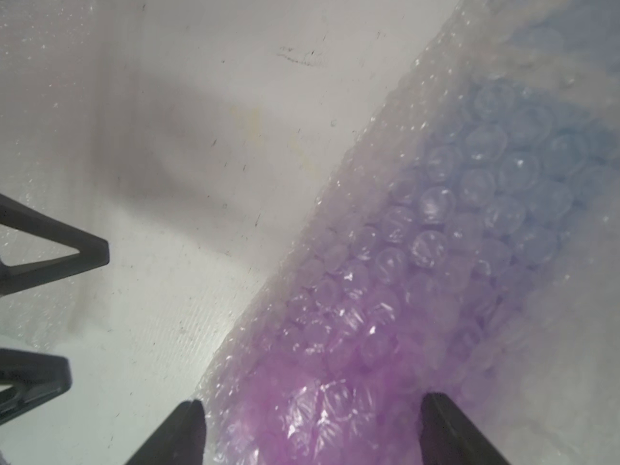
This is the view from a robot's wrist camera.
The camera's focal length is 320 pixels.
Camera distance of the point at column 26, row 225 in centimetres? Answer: 16.2 centimeters.
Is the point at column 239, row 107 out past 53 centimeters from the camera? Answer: No.
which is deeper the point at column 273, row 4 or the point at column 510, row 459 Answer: The point at column 273, row 4.
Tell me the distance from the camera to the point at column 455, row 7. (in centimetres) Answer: 19.4 centimeters.
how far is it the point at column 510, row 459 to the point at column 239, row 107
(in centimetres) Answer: 24.9 centimeters.
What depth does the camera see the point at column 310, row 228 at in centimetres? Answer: 20.6 centimeters.
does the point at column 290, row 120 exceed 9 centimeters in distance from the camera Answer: Yes.
